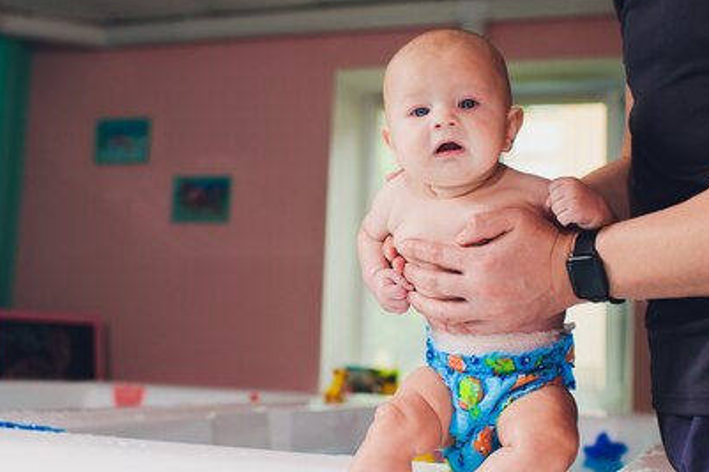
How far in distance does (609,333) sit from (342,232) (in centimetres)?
127

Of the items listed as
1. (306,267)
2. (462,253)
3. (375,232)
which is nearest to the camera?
(462,253)

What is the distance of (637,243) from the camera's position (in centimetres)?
82

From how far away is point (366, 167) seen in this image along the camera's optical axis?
494 cm

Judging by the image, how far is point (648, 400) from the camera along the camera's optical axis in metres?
4.12

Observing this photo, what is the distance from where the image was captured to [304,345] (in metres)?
4.49

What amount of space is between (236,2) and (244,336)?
1.50m

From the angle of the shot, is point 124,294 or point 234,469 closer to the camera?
point 234,469

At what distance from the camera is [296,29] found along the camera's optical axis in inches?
179

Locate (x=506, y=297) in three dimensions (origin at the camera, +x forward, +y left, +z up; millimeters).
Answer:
(866, -128, -52)

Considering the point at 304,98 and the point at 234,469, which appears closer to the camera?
the point at 234,469

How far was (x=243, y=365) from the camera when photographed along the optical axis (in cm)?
458

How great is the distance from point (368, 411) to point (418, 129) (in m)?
1.58

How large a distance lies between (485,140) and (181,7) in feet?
12.7

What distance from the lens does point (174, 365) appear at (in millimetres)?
4696

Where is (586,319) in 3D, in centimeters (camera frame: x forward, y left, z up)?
(459, -103, -37)

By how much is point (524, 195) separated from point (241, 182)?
3.76 m

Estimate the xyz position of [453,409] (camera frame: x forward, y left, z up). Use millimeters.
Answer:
(962, -93, -163)

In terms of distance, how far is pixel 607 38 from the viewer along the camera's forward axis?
4258 millimetres

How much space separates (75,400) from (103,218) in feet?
5.54

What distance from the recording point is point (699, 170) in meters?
0.86

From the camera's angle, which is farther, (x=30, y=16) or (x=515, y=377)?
(x=30, y=16)

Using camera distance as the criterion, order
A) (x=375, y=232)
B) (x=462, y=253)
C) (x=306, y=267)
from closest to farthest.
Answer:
1. (x=462, y=253)
2. (x=375, y=232)
3. (x=306, y=267)
